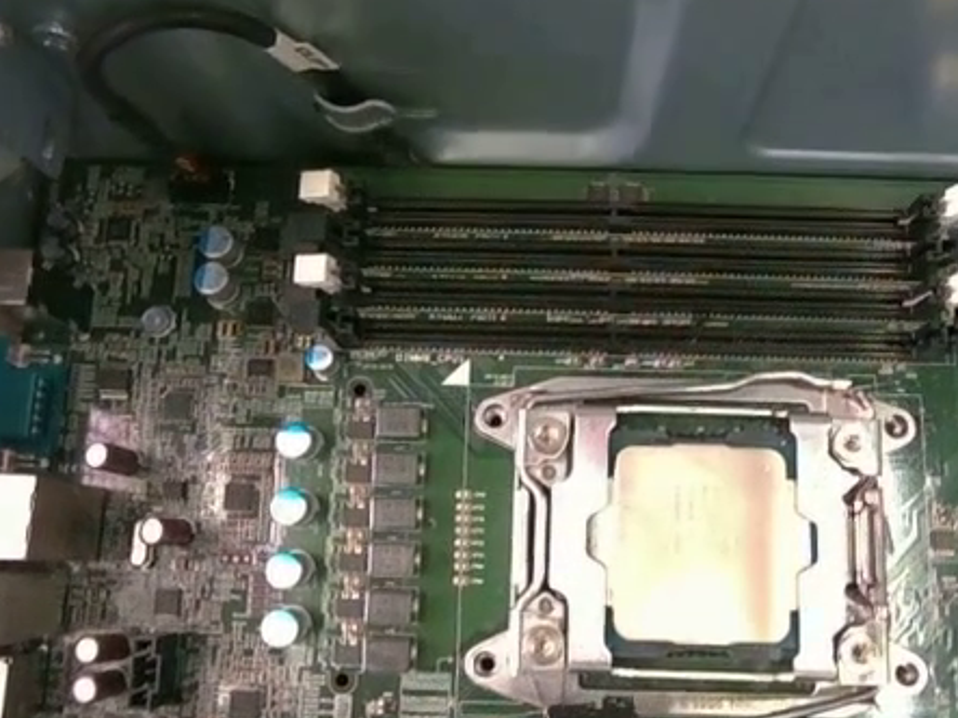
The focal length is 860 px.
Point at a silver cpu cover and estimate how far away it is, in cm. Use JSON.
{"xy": [699, 572], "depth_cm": 18.7}
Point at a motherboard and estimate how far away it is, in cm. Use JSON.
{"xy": [453, 453], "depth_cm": 19.9}
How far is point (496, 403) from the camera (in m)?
0.20
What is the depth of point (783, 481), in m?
0.19
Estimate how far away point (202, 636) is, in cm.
19.2
